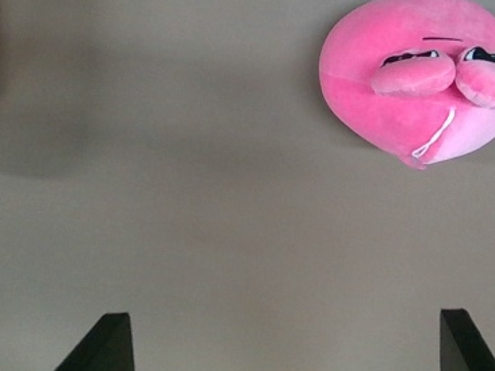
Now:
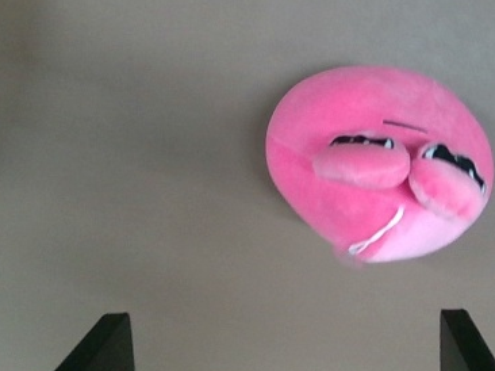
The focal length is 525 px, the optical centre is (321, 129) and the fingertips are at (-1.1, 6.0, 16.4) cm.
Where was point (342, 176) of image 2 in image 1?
[401, 88]
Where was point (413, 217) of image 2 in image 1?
[463, 115]
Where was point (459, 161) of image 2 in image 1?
out of view
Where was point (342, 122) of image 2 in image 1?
[388, 46]
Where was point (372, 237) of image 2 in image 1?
[431, 139]
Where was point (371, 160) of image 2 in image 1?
[423, 69]
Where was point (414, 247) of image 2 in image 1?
[469, 142]
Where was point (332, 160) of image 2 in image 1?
[388, 76]
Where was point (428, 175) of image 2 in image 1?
[472, 74]
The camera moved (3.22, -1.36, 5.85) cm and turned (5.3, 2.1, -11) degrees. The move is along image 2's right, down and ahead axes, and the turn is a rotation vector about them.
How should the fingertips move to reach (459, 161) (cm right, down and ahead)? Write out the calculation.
In image 1: out of view, so can't triangulate
Depth ≈ 35.0 cm
Right of the camera = (x - centre x) · depth / focal length = (459 - 321) · 35.0 / 525 = 9.2 cm
Down from the camera = (y - centre y) · depth / focal length = (161 - 129) · 35.0 / 525 = 2.1 cm
From the fingertips = (right, down, depth) - fingertips = (9.2, 2.1, 35.0) - (-1.1, 6.0, 16.4) = (10.3, -3.9, 18.6) cm
Between the fingers? no
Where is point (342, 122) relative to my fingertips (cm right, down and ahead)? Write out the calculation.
In image 1: (388, 46)
Lens distortion: small
Corrected for the turn = (388, 46) rotated by (-5.3, -2.1, 11) degrees = (378, 107)
Shift in x = 378 - 342 = 36 px
Pixels from centre = 378 - 321 = 57 px
Depth = (focal length · move right - pixels from centre · move ahead) / shift = (525 · 3.22 - 57 · 5.85) / 36 = (1690.5 - 333.45) / 36 = 1357.05 / 36 = 37.7 cm
Right of the camera = (x - centre x) · depth / focal length = (342 - 321) · 37.7 / 525 = 1.5 cm
Down from the camera = (y - centre y) · depth / focal length = (122 - 129) · 37.7 / 525 = -0.5 cm
From the fingertips = (right, down, depth) - fingertips = (1.5, -0.5, 37.7) - (-1.1, 6.0, 16.4) = (2.6, -6.5, 21.3) cm
Between the fingers? no
